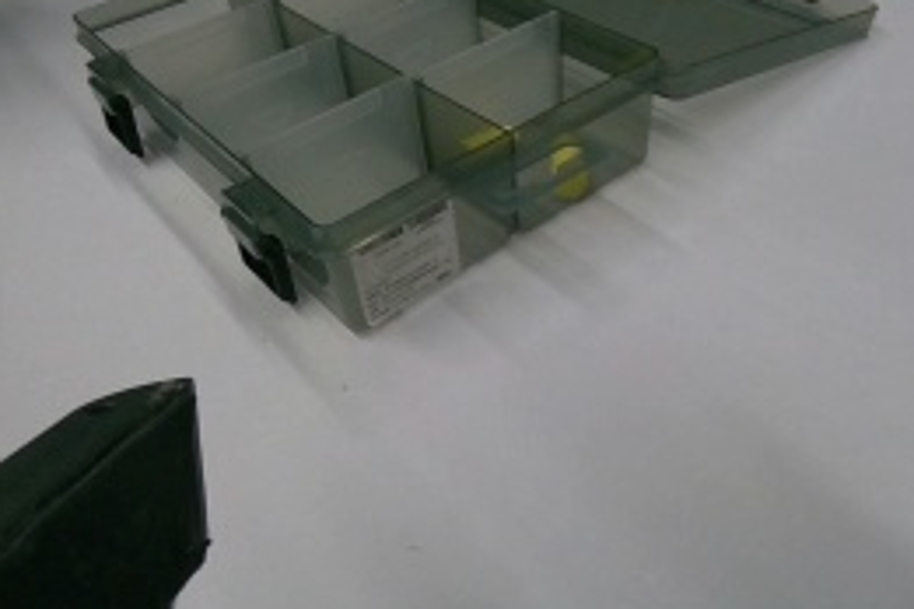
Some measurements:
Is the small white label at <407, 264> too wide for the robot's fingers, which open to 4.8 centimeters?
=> nope
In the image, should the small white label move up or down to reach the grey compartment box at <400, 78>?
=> up
